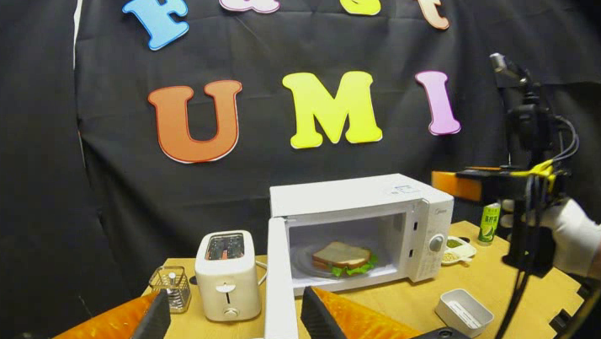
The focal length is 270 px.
[request] What's the range from the camera to the toaster near (x=227, y=276)? Round it.
[reply] 44 centimetres
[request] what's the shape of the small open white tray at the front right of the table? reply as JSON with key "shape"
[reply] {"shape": "rectangular"}
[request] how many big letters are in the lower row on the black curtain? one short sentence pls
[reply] There are three letters in the lower row.
[request] At what distance from the camera does the point at (x=176, y=5) appear? Round it.
[reply] 73 centimetres
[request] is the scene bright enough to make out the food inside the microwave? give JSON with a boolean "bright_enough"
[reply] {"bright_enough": true}
